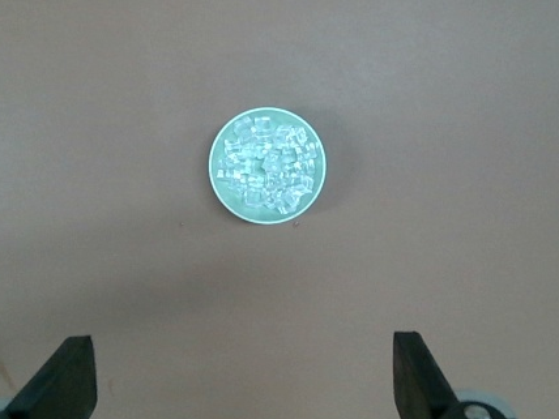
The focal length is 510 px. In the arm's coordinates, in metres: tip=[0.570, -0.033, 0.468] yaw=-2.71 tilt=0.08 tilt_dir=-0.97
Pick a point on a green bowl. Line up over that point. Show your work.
Green bowl: pixel (259, 216)
Spot straight below the gripper: (271, 193)
Offset right in the image: about -0.014 m
Offset up in the image: about -0.026 m
Image right, in the arm's axes = (cos(yaw), sin(yaw)) = (cos(-2.71), sin(-2.71)) = (-0.908, -0.418)
Image up, in the arm's axes = (-sin(yaw), cos(yaw)) = (0.418, -0.908)
Move = offset right * image right + offset up * image up = -0.014 * (-0.908, -0.418) + (-0.026) * (0.418, -0.908) = (0.002, 0.029) m
Target = tip + move = (0.570, -0.033) + (0.002, 0.029) = (0.572, -0.004) m
Distance to move = sqrt(0.002^2 + 0.029^2) = 0.029 m
Lined up already (within 0.02 m)? 0.029 >= 0.02, so no
